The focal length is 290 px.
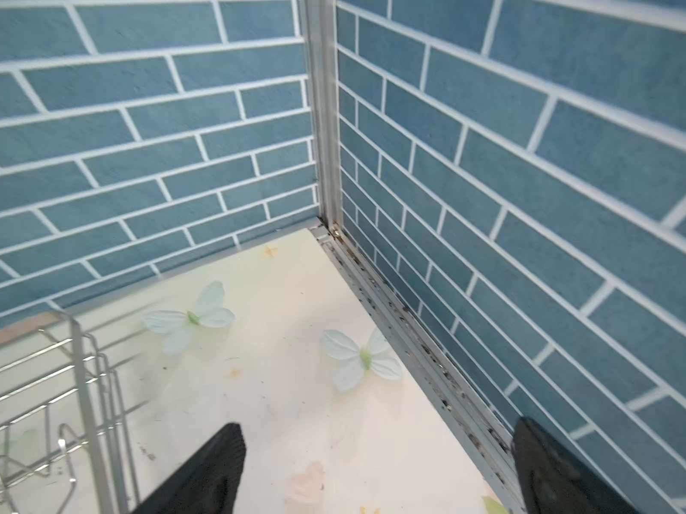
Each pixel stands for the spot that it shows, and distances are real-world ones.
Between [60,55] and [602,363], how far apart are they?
0.550 m

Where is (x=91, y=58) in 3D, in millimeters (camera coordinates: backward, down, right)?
(-327, -184, -247)

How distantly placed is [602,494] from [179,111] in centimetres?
46.9

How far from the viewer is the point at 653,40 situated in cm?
13.3

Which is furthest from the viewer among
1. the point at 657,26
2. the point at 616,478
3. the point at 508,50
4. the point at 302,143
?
the point at 302,143

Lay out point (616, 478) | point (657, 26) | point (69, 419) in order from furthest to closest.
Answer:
point (69, 419) → point (616, 478) → point (657, 26)

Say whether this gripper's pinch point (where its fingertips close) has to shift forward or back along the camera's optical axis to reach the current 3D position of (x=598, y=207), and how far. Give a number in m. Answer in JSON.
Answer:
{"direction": "forward", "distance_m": 0.084}

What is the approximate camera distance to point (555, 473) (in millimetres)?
63

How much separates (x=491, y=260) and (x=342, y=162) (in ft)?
1.006

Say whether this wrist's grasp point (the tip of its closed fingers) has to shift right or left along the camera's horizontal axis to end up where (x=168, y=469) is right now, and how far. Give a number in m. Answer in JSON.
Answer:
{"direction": "left", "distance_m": 0.182}

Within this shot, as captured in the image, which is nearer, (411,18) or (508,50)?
(508,50)

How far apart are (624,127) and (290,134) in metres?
0.413

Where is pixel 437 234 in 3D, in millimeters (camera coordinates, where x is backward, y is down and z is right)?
(-332, -24, 113)

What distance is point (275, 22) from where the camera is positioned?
0.380 m

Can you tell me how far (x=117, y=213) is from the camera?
0.420m

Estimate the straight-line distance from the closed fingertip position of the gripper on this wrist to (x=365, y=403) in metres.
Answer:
0.264

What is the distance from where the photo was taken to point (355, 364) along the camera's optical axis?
364 millimetres

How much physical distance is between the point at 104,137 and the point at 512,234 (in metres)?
0.451

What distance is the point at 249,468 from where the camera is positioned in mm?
297

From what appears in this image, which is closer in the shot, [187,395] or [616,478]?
[616,478]

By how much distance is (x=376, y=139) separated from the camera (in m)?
0.381

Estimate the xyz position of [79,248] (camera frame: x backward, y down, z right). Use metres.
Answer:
(-0.423, -0.009, -0.343)

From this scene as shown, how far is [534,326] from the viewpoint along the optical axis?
252 mm

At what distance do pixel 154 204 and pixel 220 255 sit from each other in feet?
0.401

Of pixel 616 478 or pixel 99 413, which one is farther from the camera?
pixel 99 413

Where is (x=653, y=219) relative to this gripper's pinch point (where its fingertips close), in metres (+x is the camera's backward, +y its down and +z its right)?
(-0.059, -0.075, 0.173)

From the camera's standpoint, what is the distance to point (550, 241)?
212 mm
